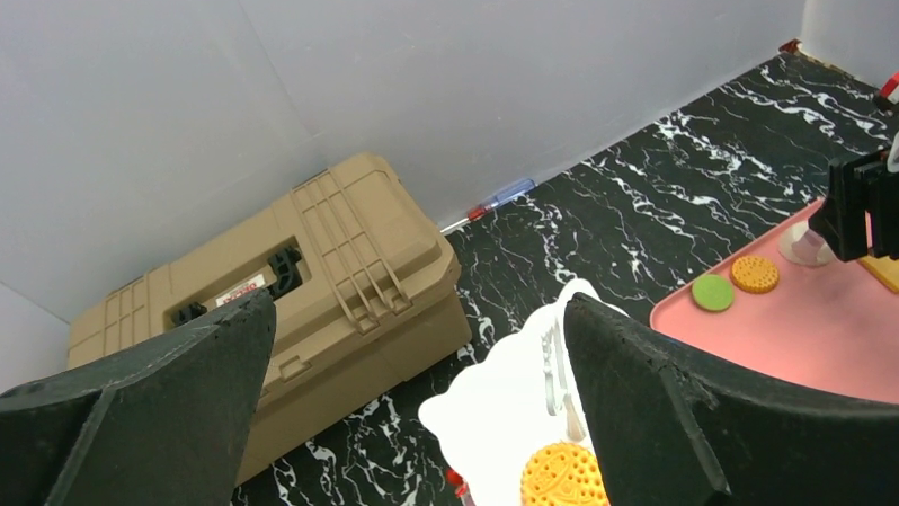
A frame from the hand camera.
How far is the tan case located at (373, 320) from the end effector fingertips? 13.5 in
